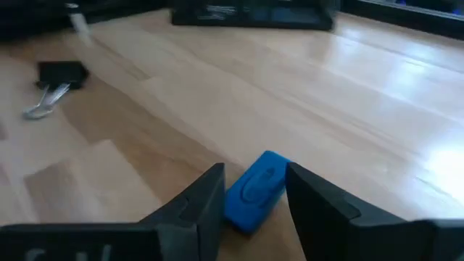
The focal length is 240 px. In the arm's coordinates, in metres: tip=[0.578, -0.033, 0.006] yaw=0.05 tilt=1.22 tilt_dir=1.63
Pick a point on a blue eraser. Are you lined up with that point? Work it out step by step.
Blue eraser: at (255, 190)
Spot straight below the gripper: (259, 174)
Error right in the picture ≈ -0.002 m
Error up in the picture ≈ -0.009 m
Picture right, in the arm's axes = (cos(yaw), sin(yaw)) = (cos(0.05), sin(0.05)) = (0.999, 0.050)
Picture up, in the arm's axes = (-sin(yaw), cos(yaw)) = (-0.050, 0.999)
Move = error right × picture right + error up × picture up = -0.002 × (0.999, 0.050) + (-0.009) × (-0.050, 0.999) = (-0.002, -0.009) m
Target = tip + move = (0.578, -0.033) + (-0.002, -0.009) = (0.576, -0.042) m
Distance to move = √((-0.002)² + (-0.009)²) = 0.009 m
Lined up (within 0.02 m)? 0.009 < 0.02, so yes
